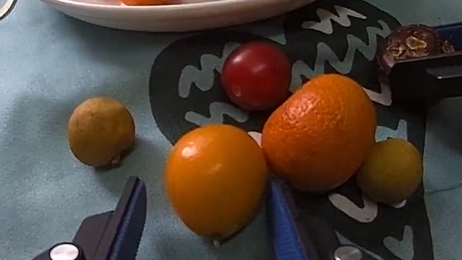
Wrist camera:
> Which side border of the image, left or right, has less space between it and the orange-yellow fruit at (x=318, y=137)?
Right.
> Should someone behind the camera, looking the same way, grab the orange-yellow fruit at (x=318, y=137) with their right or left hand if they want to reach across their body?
Left.
